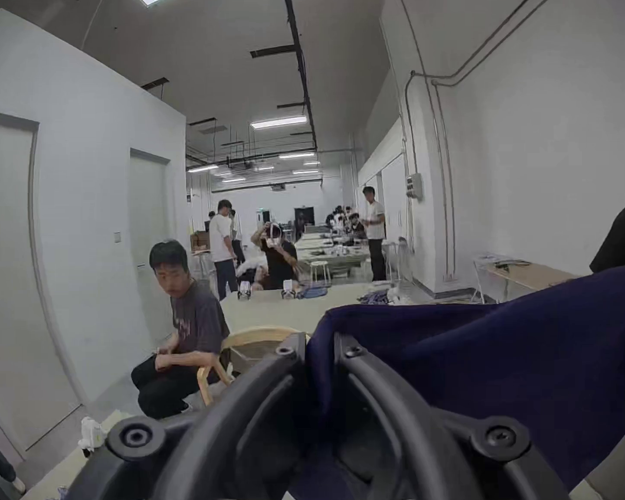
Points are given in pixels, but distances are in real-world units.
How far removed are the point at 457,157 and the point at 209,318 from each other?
3527mm

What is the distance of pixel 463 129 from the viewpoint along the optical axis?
283.5cm

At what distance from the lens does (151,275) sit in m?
2.480

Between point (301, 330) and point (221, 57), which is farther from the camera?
point (221, 57)

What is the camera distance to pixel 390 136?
14.962 feet

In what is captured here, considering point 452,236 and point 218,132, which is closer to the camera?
point 452,236

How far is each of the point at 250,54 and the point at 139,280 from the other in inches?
200.54

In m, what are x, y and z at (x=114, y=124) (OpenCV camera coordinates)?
(-2.018, -1.222, 1.740)

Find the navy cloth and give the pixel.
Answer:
[510,375]

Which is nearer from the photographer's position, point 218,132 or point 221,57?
point 221,57

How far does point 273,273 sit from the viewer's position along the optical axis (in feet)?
10.150

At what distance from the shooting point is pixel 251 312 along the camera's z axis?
2.232 m

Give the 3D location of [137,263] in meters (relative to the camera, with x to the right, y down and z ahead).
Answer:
(-1.910, 0.168, 2.271)

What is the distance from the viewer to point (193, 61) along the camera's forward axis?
4.075 metres

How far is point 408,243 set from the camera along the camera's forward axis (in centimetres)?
429.2

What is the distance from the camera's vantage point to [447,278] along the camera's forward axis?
327.1 cm

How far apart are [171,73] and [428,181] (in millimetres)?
6123

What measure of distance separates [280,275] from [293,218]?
4.197 metres
